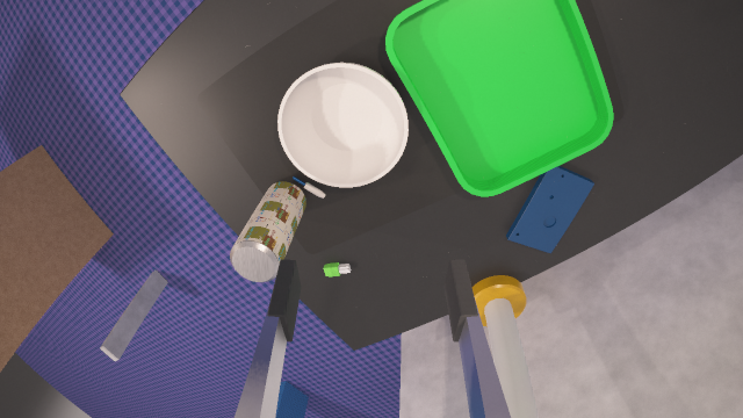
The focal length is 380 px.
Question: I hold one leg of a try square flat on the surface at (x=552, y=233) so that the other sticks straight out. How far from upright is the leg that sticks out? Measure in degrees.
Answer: 0

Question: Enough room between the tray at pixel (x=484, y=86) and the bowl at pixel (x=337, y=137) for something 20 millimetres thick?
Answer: nope

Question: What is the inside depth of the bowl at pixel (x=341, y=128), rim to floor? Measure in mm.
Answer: 37

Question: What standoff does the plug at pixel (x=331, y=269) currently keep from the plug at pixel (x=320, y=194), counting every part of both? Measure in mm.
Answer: 106

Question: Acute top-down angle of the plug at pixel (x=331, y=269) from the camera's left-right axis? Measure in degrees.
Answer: 11

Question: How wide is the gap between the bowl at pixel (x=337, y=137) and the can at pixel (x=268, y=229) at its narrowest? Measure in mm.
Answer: 41

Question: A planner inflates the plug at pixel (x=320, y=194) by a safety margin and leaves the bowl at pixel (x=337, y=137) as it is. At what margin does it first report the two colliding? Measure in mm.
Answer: 38

